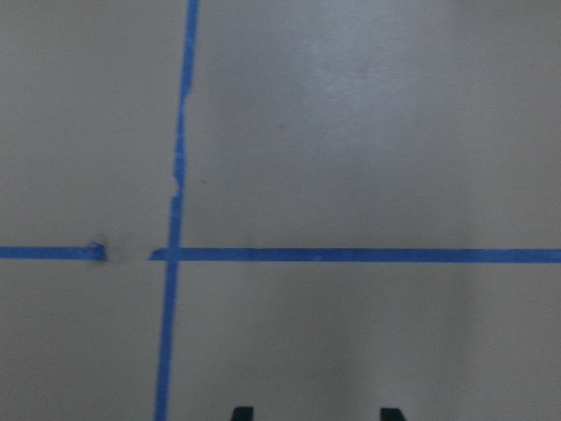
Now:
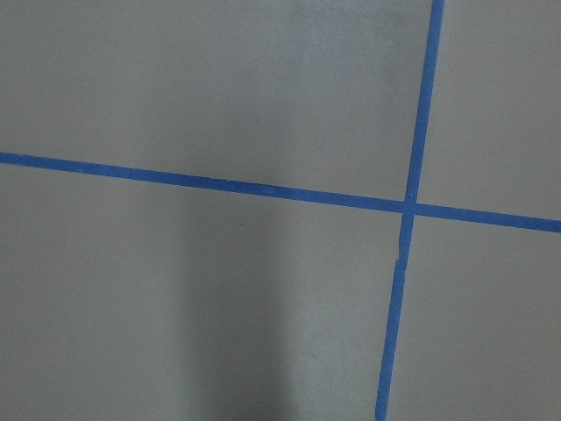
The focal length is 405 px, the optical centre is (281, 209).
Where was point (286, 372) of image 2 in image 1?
out of view
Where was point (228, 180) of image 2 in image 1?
[520, 249]
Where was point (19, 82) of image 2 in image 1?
[247, 167]
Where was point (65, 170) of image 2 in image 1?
[313, 261]
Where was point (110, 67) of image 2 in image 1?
[355, 138]
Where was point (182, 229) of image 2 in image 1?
[472, 317]
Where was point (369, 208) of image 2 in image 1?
out of view
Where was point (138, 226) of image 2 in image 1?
[415, 320]
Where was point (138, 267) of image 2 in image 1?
[422, 373]
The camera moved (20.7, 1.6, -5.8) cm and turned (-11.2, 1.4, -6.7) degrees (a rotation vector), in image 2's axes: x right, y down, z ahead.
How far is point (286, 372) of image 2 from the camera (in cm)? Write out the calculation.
Match in image 1: out of view, so can't triangulate
Depth: about 35.6 cm
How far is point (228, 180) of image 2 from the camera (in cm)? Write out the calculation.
Match in image 1: (520, 249)
Lens distortion: small
Corrected for the turn = (520, 249) rotated by (11.2, -1.4, 6.7) degrees = (504, 196)
Shift in x = 504 - 228 = 276 px
Pixels from centre = 504 - 281 = 223 px
Depth = (focal length * move right - pixels from centre * move ahead) / shift = (405 * 20.7 - 223 * (-5.8)) / 276 = (8383.5 - (-1293.4)) / 276 = 9676.9 / 276 = 35.1 cm
